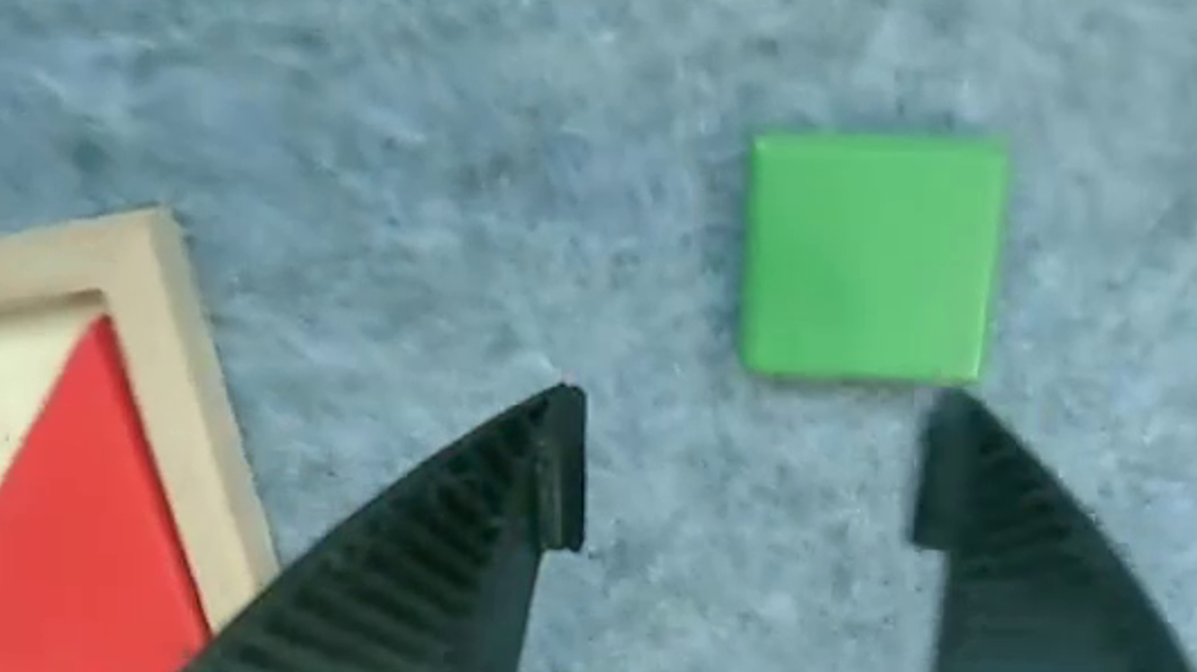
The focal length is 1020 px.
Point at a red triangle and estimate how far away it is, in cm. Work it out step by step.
Position in the image: (69, 602)
Edges: (0, 483), (193, 587)
Size in pixels = √((193 - 0)² + (587 - 483)²) = 219 px
Physical size ≈ 3.5 cm
Distance from the camera = focal length × physical size / size in pixels = 1020 × 3.5 / 219 = 16.3 cm
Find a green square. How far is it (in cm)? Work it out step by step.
Position in the image: (874, 240)
Edges: (748, 251), (994, 262)
Size in pixels = √((994 - 748)² + (262 - 251)²) = 246 px
Physical size ≈ 3.5 cm
Distance from the camera = focal length × physical size / size in pixels = 1020 × 3.5 / 246 = 14.5 cm
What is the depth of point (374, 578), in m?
0.090
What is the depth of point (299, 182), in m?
0.160
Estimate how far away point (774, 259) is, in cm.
14.8
